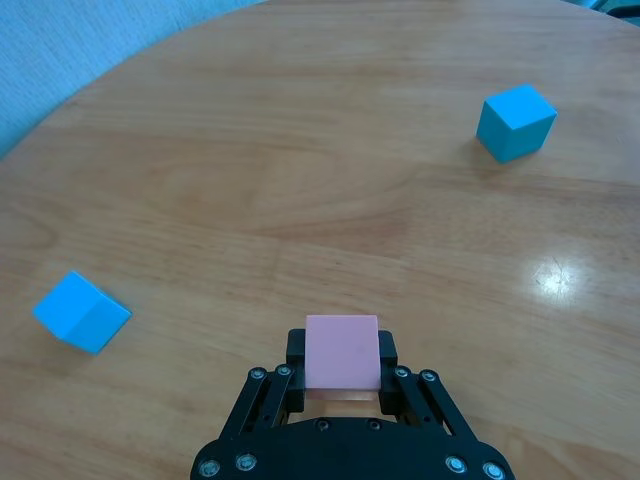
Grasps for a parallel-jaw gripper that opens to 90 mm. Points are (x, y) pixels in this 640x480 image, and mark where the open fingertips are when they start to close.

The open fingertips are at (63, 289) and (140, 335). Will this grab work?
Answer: Yes

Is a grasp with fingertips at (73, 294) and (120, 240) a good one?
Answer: No

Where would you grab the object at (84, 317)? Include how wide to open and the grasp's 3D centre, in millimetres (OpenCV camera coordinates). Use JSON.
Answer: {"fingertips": [[68, 351], [122, 291]], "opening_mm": 43, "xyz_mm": [-131, 46, 232]}

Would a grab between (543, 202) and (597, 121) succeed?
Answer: No

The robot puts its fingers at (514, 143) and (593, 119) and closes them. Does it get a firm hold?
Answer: No

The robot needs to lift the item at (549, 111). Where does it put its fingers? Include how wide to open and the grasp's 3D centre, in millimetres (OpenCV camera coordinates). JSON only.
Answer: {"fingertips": [[489, 95], [535, 180]], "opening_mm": 80, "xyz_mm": [128, -72, 254]}

